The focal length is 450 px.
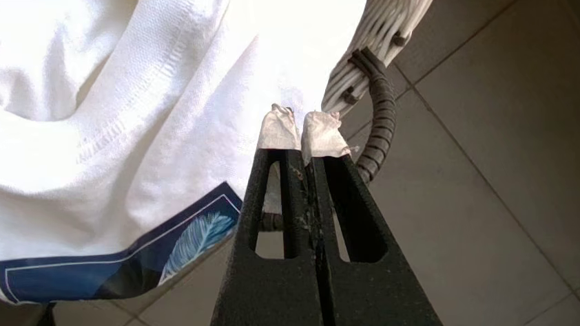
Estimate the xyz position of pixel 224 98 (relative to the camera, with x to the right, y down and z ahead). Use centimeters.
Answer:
(-2.3, -2.2, 15.1)

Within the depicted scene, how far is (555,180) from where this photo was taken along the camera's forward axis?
28.10 inches

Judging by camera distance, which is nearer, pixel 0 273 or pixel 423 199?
pixel 0 273

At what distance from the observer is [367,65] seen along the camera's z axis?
24.7 centimetres

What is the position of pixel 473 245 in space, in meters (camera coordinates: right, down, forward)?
(0.302, 0.137, 0.764)

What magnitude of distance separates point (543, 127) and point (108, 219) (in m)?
0.659

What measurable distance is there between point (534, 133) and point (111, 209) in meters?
0.653

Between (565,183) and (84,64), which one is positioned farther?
(565,183)

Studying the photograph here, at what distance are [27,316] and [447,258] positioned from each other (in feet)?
2.057

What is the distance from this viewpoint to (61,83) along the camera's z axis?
0.154m

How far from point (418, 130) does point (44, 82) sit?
558mm

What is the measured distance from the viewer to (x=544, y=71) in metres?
0.617

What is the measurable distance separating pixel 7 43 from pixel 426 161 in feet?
1.981

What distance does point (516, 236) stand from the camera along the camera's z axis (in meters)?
0.766

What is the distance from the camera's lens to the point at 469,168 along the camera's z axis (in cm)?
68.6

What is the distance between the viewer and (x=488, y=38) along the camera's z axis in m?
0.590

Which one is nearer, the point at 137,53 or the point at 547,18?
the point at 137,53

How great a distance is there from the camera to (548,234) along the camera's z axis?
77.2 cm

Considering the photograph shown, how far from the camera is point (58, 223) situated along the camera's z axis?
0.182 meters

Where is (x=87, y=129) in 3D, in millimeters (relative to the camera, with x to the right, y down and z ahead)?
(-74, -12, 156)

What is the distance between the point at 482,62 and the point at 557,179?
24.9 centimetres
